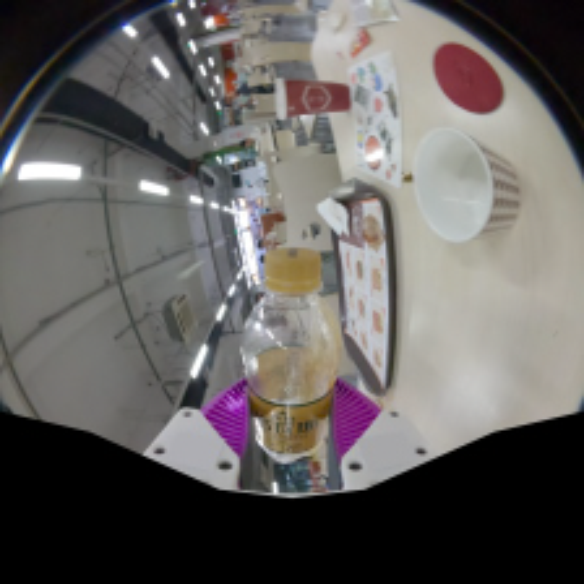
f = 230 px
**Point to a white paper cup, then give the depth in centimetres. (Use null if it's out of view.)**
<470, 183>, 12 cm

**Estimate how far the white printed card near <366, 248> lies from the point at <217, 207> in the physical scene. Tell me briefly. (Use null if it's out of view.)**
Approximately 784 cm.

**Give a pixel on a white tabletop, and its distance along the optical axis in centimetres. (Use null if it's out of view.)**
<444, 288>, 21 cm

